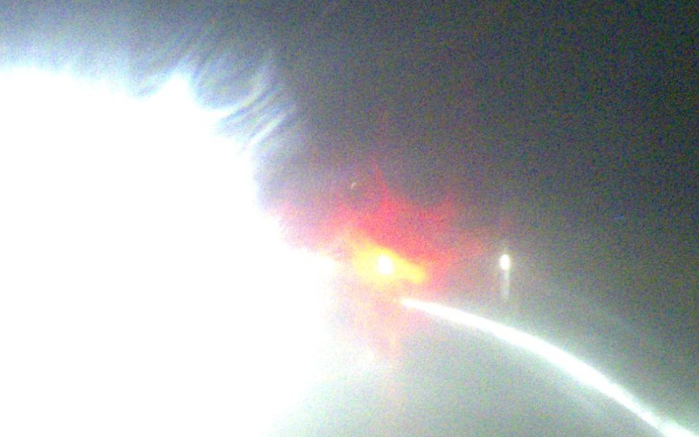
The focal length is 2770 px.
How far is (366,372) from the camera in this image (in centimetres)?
2504

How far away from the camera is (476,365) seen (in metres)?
25.0

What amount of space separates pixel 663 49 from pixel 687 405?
31400 mm

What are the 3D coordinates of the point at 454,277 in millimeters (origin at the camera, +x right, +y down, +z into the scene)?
(950, 524, 25059)

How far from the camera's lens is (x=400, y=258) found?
2507cm

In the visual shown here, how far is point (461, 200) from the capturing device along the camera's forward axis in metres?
25.3

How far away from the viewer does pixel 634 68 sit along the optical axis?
50185 millimetres

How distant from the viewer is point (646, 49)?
50123 mm

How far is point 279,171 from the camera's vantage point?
2510cm

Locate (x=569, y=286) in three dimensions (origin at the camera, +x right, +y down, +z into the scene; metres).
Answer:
(3.14, 0.97, 39.34)

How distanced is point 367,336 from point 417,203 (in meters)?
1.28

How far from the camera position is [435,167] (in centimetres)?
2504

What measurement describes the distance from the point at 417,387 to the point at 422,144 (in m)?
2.18

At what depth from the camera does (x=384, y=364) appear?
82.3ft

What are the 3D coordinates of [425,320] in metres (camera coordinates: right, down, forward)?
(0.69, 0.91, 25.21)

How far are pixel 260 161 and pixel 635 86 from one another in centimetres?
2586
